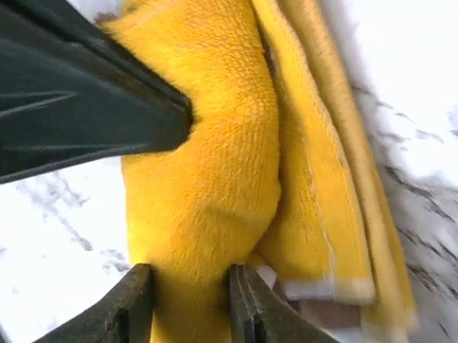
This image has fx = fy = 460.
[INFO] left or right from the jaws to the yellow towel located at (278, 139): Right.
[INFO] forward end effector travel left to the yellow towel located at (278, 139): 0.032 metres.
